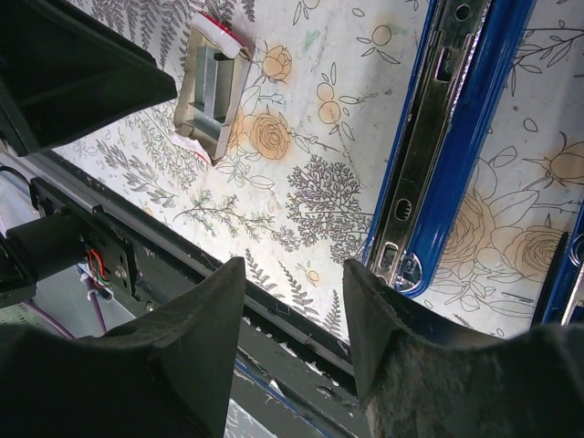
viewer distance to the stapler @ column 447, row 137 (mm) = 127
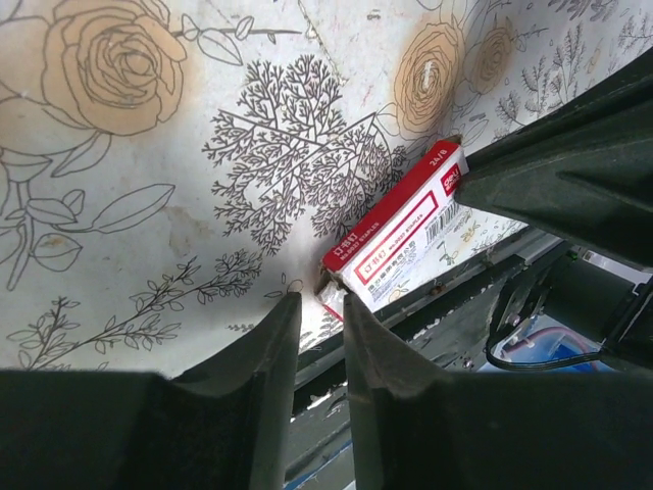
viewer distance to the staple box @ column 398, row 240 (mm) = 149
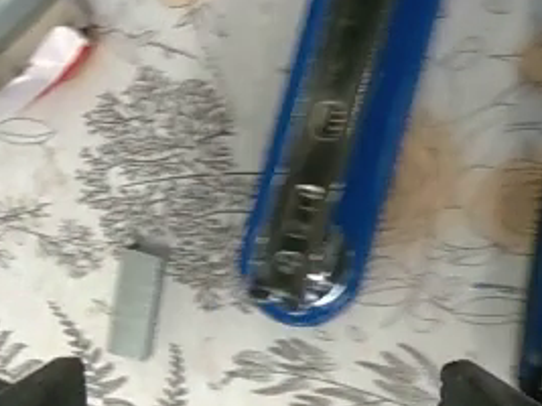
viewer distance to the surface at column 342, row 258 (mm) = 212
